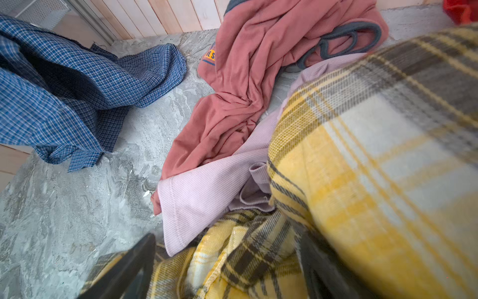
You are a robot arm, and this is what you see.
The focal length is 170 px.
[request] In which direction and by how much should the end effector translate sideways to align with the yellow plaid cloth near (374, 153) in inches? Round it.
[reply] 2 right
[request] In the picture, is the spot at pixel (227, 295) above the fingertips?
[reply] no
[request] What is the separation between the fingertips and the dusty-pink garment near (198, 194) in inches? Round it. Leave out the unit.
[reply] 3
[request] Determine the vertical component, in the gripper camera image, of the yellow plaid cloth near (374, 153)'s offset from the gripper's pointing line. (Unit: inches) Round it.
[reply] 2 up
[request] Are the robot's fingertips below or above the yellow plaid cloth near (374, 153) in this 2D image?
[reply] below
